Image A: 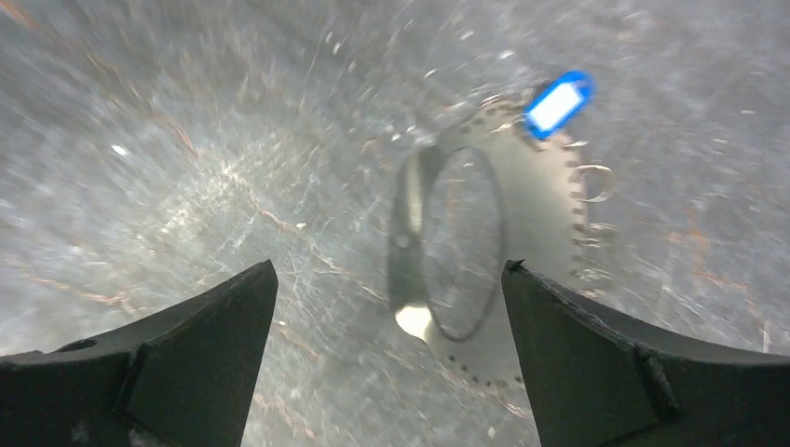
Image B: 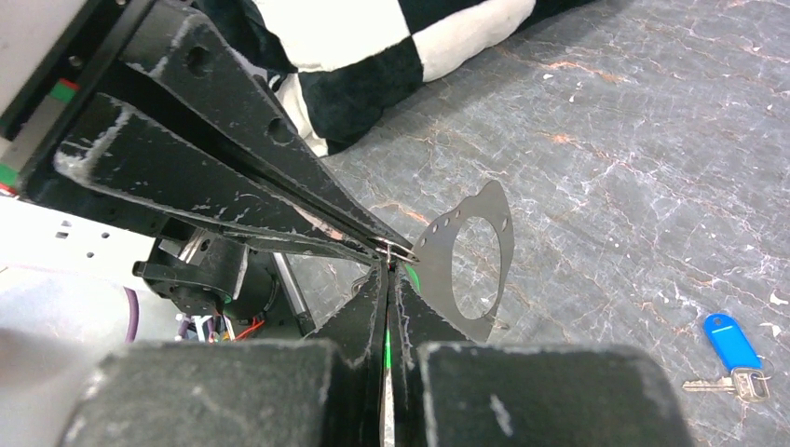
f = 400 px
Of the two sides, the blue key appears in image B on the right.
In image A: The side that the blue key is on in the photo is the right.
